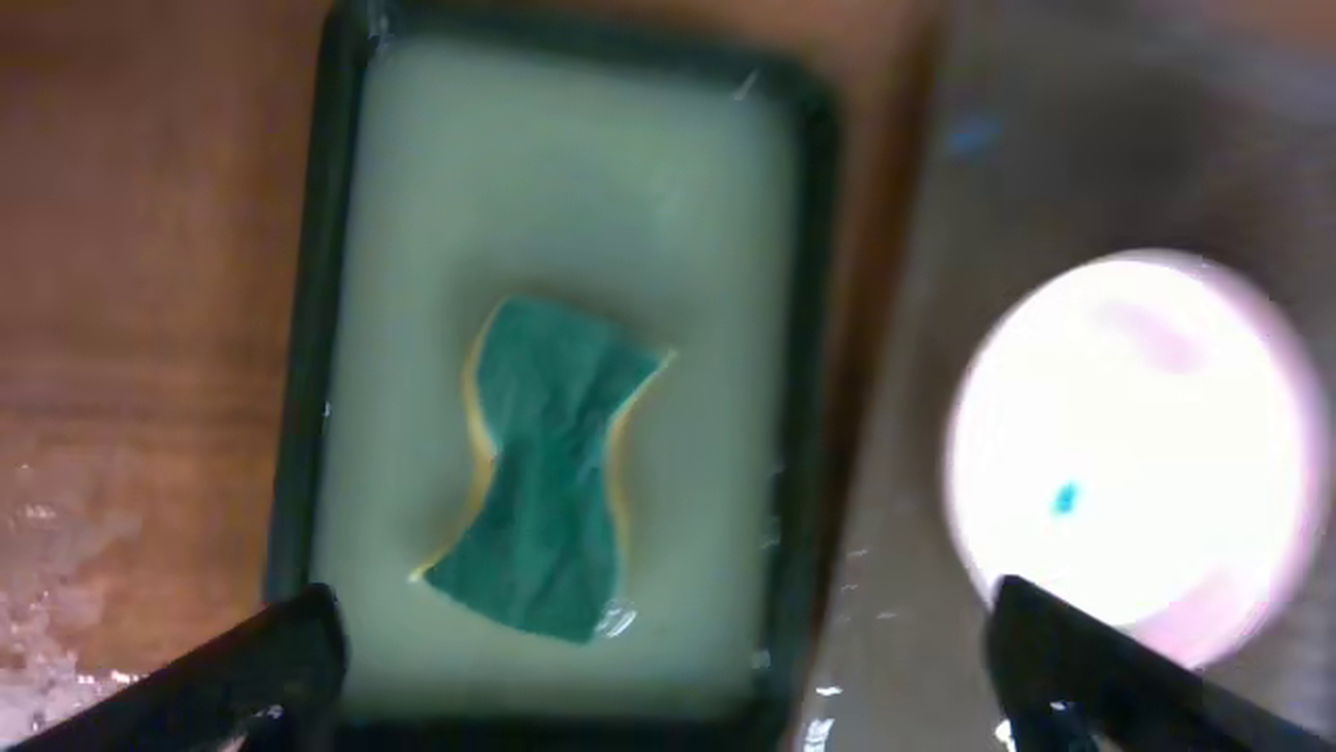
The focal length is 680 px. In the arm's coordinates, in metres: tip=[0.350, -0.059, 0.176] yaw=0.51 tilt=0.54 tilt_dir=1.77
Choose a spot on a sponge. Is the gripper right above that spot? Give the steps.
Sponge: pixel (547, 464)
Spot straight below the gripper: (587, 489)
Offset right in the image ≈ -0.014 m
Offset up in the image ≈ 0.009 m
Image right, in the arm's axes = (cos(yaw), sin(yaw)) = (cos(0.51), sin(0.51)) = (0.873, 0.488)
Image up, in the arm's axes = (-sin(yaw), cos(yaw)) = (-0.488, 0.873)
Move = offset right × image right + offset up × image up = -0.014 × (0.873, 0.488) + 0.009 × (-0.488, 0.873) = (-0.017, 0.001) m
Goal = tip + move = (0.350, -0.059) + (-0.017, 0.001) = (0.333, -0.058) m
Distance to move = √((-0.017)² + 0.001²) = 0.017 m
Lined up (within 0.02 m)? 0.017 < 0.02, so yes
